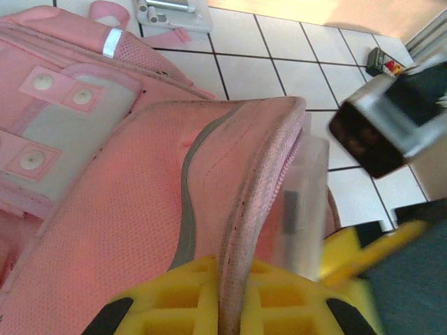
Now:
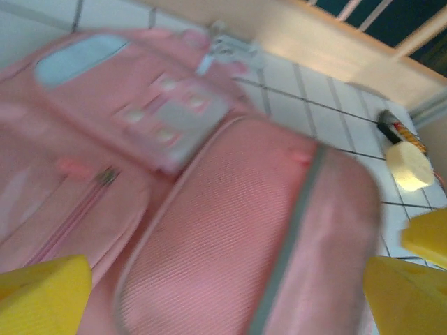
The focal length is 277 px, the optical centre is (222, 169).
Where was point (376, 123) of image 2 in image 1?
[364, 67]
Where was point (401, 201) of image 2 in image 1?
hidden
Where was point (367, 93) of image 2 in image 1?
[350, 32]
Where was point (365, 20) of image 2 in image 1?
out of view
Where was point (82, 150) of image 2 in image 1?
out of view
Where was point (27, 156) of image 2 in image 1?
out of view
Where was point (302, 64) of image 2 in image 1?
[263, 13]
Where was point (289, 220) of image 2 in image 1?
hidden
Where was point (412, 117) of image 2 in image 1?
[410, 50]
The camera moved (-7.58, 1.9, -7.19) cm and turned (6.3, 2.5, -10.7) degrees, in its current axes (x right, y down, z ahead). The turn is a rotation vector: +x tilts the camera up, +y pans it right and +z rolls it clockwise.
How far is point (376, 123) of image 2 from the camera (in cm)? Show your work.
Match in image 1: (364, 67)
Lens distortion: small
Corrected for the turn = (364, 67) rotated by (-6.3, -2.5, 10.7) degrees = (358, 127)
Shift in x = 358 - 376 = -18 px
Pixels from centre = 358 - 222 = 136 px
Depth = (focal length * move right - pixels from centre * move ahead) / shift = (277 * (-7.58) - 136 * (-7.19)) / (-18) = (-2099.66 - (-977.84)) / (-18) = -1121.82 / (-18) = 62.3 cm
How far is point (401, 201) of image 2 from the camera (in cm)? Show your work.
Match in image 1: hidden, so can't triangulate
Estimated depth: about 54.3 cm
